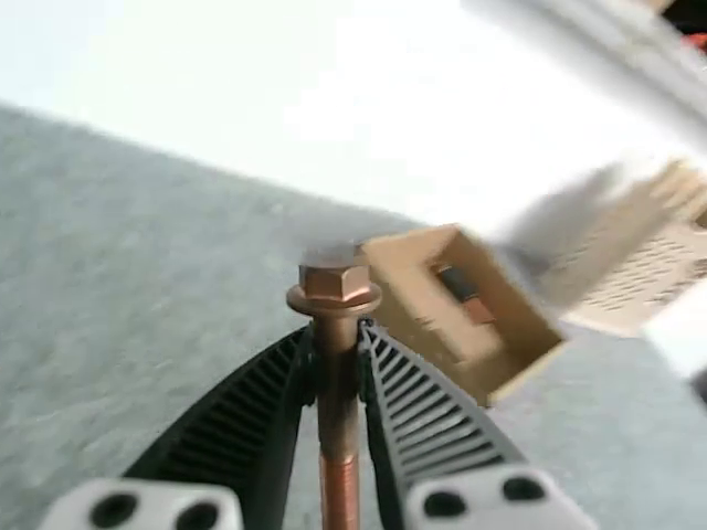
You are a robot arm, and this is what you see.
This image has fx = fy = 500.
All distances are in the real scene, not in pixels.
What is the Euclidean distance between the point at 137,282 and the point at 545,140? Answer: 42.5 cm.
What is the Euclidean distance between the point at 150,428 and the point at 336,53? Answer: 30.8 cm.
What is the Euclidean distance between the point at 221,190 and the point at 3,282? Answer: 18.6 cm.
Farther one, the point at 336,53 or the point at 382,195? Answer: The point at 382,195.
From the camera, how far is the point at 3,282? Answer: 27.4 cm.
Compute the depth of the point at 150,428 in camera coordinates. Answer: 26.0 cm.
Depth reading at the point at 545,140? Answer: 53.0 cm.
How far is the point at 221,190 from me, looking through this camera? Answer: 42.7 cm.
